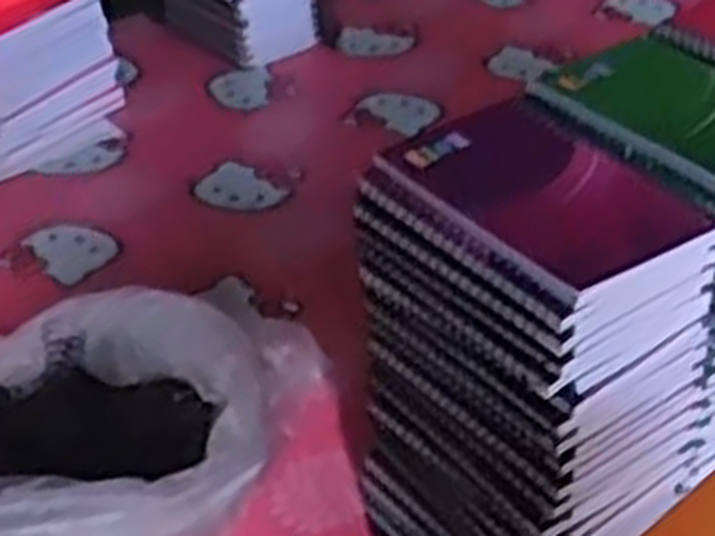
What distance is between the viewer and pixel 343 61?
1.294 m

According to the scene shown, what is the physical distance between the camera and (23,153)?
1153 mm

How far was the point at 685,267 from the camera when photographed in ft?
1.735

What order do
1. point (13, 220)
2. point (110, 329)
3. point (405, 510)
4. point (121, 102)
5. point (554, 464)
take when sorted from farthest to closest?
point (121, 102), point (13, 220), point (110, 329), point (405, 510), point (554, 464)

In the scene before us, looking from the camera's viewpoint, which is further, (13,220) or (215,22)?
(215,22)

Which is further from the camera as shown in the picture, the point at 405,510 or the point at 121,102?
the point at 121,102

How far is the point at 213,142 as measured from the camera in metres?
1.179

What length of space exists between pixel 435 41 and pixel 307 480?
0.616 meters

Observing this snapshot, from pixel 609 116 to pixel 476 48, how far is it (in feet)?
2.347

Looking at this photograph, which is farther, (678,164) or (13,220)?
(13,220)

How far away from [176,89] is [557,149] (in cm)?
72.9

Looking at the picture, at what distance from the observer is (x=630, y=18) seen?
53.25 inches

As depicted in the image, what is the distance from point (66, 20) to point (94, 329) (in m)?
0.405

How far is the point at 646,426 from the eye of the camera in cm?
57.0

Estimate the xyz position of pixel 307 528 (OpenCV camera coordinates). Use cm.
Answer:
(-2.8, 15.4, 79.6)

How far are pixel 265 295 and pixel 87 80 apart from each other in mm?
323

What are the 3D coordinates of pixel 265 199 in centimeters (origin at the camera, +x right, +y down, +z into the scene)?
(-7.6, -5.7, 109.9)

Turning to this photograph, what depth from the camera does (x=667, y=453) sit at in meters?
0.593

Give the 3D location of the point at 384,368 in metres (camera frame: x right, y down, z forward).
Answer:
(0.013, 0.047, 0.625)

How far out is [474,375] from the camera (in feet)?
1.837

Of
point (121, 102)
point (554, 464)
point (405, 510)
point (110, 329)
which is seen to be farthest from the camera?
point (121, 102)

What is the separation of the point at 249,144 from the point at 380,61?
7.83 inches

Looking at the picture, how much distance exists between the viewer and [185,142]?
117.9 cm
